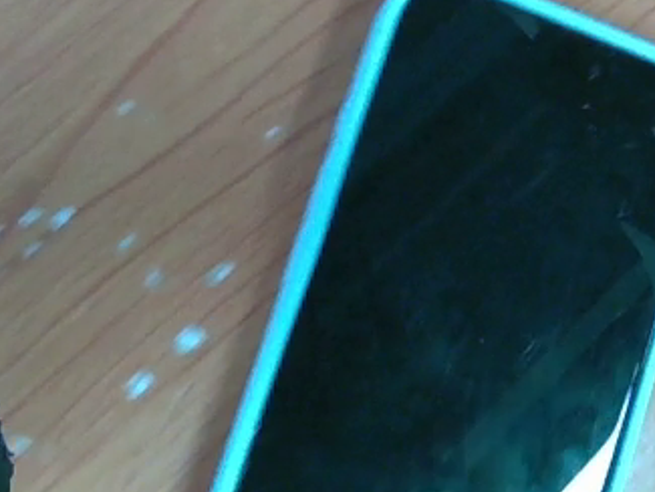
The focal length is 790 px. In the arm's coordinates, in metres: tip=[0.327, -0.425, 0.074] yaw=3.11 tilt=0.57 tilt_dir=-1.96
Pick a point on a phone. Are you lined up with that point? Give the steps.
Phone: pixel (432, 442)
Where the gripper would land: (313, 375)
Error right in the picture ≈ 0.023 m
Error up in the picture ≈ -0.014 m
Picture right, in the arm's axes = (cos(yaw), sin(yaw)) = (cos(3.11), sin(3.11)) = (-1.000, 0.032)
Picture up, in the arm's axes = (-sin(yaw), cos(yaw)) = (-0.032, -1.000)
Move = error right × picture right + error up × picture up = 0.023 × (-1.000, 0.032) + (-0.014) × (-0.032, -1.000) = (-0.023, 0.015) m
Goal = tip + move = (0.327, -0.425) + (-0.023, 0.015) = (0.304, -0.410) m
Length of the move = √((-0.023)² + 0.015²) = 0.027 m
Lined up (within 0.02 m)? 0.027 ≥ 0.02, so no
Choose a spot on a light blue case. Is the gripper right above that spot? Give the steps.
Light blue case: pixel (609, 37)
Where the gripper would land: (313, 375)
Error right in the picture ≈ 0.059 m
Error up in the picture ≈ 0.066 m
Picture right, in the arm's axes = (cos(yaw), sin(yaw)) = (cos(3.11), sin(3.11)) = (-1.000, 0.032)
Picture up, in the arm's axes = (-sin(yaw), cos(yaw)) = (-0.032, -1.000)
Move = error right × picture right + error up × picture up = 0.059 × (-1.000, 0.032) + 0.066 × (-0.032, -1.000) = (-0.061, -0.064) m
Goal = tip + move = (0.327, -0.425) + (-0.061, -0.064) = (0.266, -0.489) m
Length of the move = √((-0.061)² + (-0.064)²) = 0.088 m
Lined up (within 0.02 m)? 0.088 ≥ 0.02, so no
